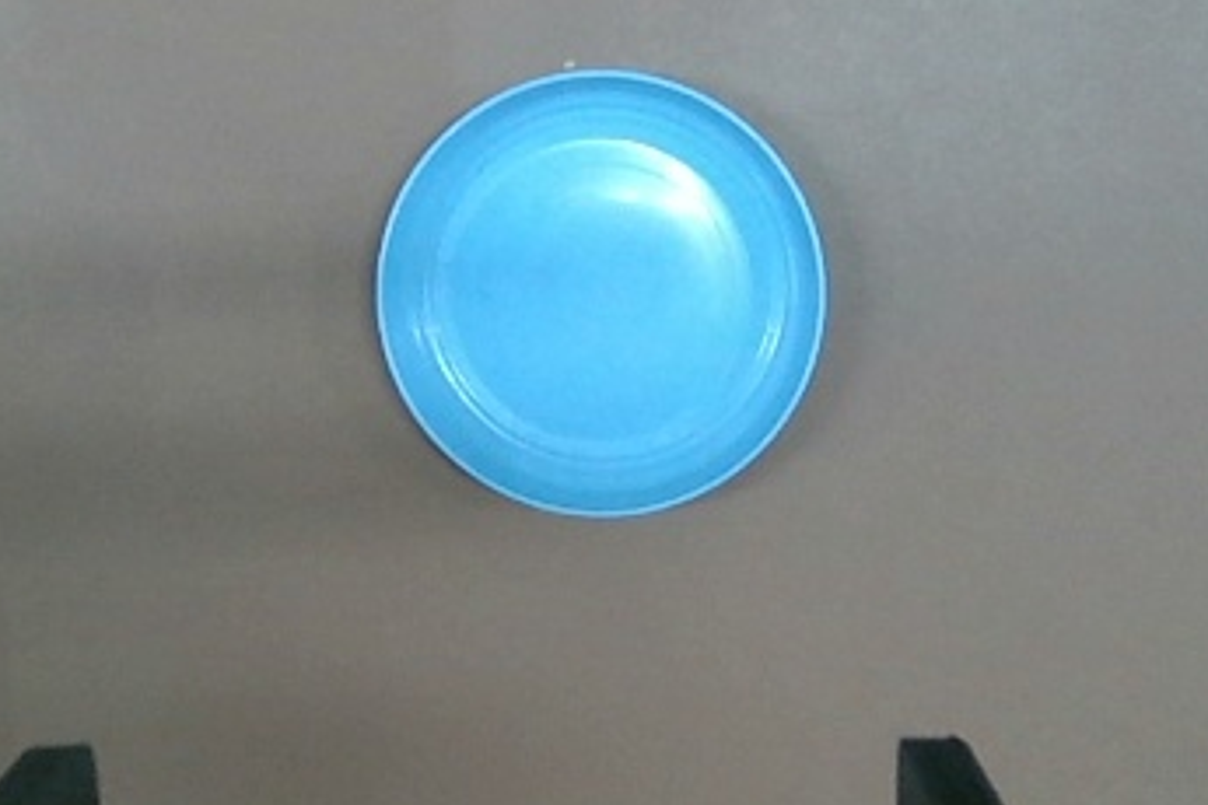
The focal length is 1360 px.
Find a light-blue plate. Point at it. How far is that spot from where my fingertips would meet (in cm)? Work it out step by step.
Where the fingertips would meet: at (501, 761), depth ≈ 16.4 cm
Light-blue plate: at (600, 253), depth ≈ 60.9 cm
Ahead = object depth − fingertip depth = 60.9 − 16.4 = 44.5 cm
Right of the fingertips ≈ 1.5 cm
Down from the fingertips ≈ -6.6 cm
Total distance = √(ahead² + right² + down²) = √(44.5² + 1.5² + (-6.6)²) = 45.0 cm
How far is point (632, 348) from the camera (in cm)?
61.0
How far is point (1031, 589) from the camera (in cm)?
61.7
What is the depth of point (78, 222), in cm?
63.7
